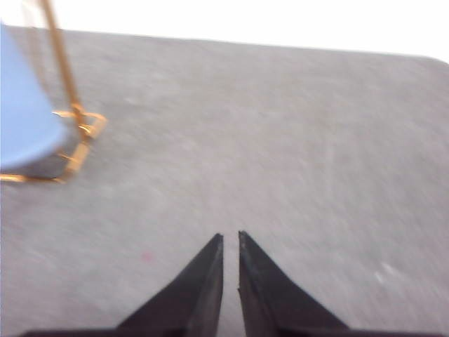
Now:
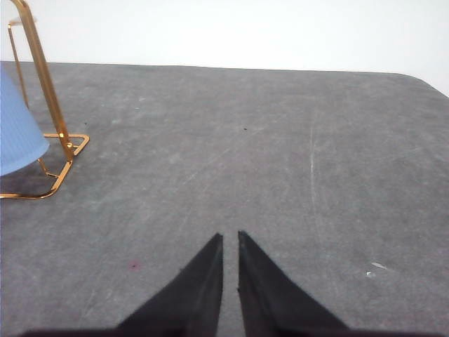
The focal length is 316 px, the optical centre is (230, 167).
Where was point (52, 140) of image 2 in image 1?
[65, 119]
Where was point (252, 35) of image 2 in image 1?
[274, 9]
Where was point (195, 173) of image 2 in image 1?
[208, 161]
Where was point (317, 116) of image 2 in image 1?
[337, 102]
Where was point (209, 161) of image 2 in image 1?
[223, 149]
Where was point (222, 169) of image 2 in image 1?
[236, 158]
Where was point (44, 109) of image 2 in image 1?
[57, 83]
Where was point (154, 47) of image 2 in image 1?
[171, 19]
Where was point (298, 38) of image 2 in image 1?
[322, 14]
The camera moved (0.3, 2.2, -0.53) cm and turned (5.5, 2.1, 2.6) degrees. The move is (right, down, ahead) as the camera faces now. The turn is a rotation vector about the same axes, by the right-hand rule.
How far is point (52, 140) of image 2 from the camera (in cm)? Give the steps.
In image 1: (65, 119)
Lens distortion: small
With the camera's turn undone = (65, 119) rotated by (-5.5, -2.1, -2.6) degrees = (50, 157)
Disparity in y = 157 - 140 = 17 px
Pixels from centre = 157 - 167 = -10 px
Depth = (focal length * move down - pixels from centre * move ahead) / disparity = (316 * 2.2 - (-10) * (-0.53)) / 17 = (695.2 - 5.3) / 17 = 689.9 / 17 = 40.6 cm
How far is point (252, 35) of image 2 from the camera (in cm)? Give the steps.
In image 1: (274, 9)
Lens distortion: small
With the camera's turn undone = (274, 9) rotated by (-5.5, -2.1, -2.6) degrees = (254, 44)
Disparity in y = 44 - 35 = 9 px, too small to triangulate
Depth ≈ 64.2 cm
